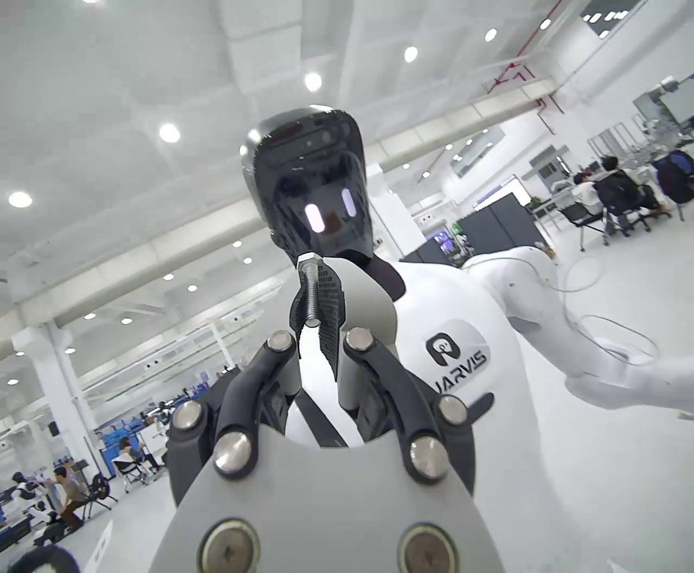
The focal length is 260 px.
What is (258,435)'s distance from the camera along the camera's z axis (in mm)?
63

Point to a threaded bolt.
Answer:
[310, 295]

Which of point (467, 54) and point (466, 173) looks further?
point (466, 173)

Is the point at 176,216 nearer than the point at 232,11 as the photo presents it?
No

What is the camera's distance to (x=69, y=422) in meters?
4.00

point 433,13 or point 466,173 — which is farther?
point 466,173

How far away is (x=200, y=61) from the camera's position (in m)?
2.52

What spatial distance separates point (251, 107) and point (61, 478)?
6254 millimetres

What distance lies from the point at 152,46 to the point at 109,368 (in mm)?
5977

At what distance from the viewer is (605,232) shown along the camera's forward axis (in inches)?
105.31

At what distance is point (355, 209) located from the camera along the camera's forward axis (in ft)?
1.12

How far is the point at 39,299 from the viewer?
152.31 inches

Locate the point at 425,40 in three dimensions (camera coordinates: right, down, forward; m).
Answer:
(1.326, -3.380, 3.429)

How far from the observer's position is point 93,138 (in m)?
2.65

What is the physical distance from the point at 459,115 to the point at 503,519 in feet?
20.69

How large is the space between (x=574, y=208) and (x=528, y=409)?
382.6 cm

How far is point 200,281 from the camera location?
5.69 m

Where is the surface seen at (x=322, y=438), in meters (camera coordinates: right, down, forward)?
(-0.011, 0.173, 0.281)
